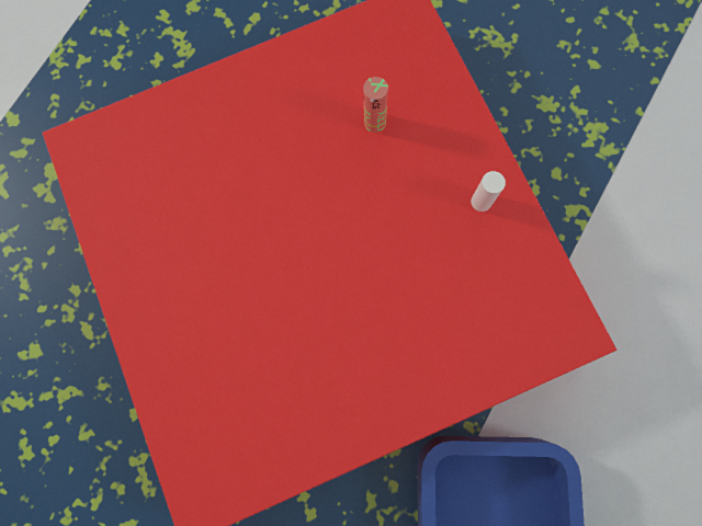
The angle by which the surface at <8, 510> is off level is 0 degrees.
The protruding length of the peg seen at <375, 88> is 33 millimetres.
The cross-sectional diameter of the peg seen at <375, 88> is 11 millimetres.
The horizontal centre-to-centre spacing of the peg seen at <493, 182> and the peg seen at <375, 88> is 66 millimetres.
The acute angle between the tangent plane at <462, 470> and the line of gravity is 90 degrees.
